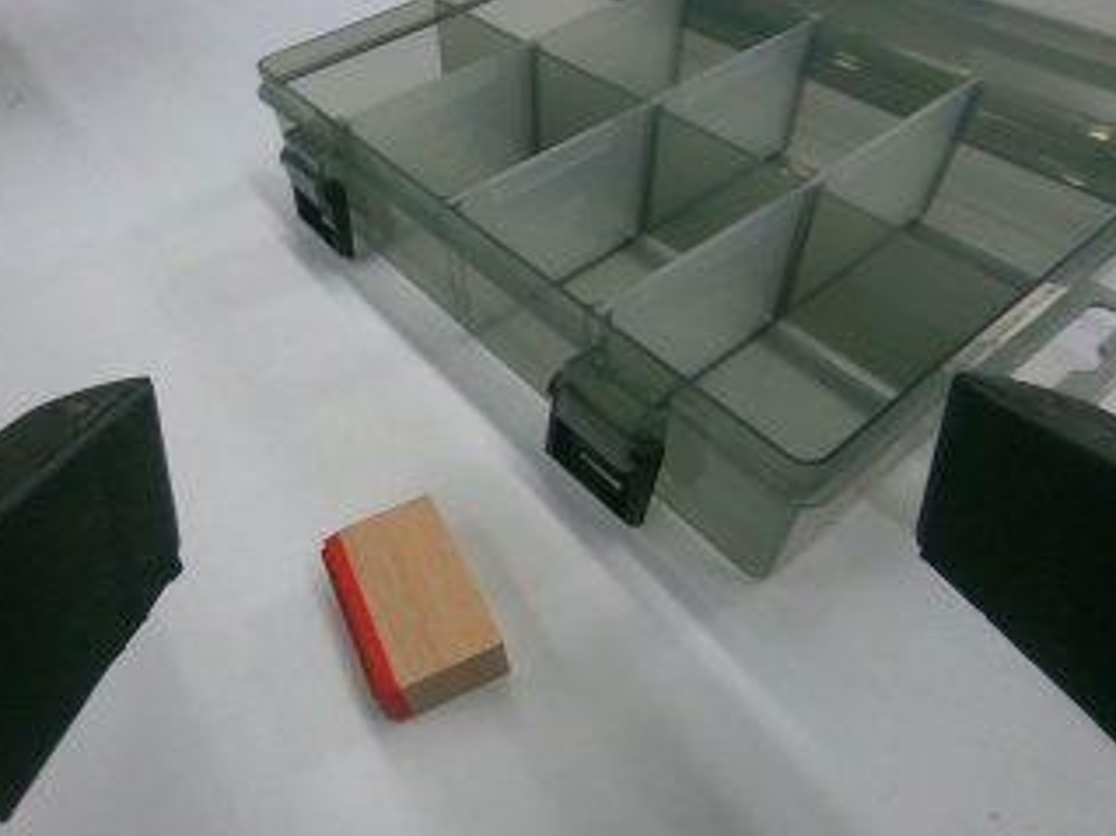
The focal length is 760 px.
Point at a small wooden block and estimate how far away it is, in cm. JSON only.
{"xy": [425, 631], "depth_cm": 13.3}
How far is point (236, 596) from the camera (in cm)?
15.7
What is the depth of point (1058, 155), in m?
0.180
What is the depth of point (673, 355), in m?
0.169
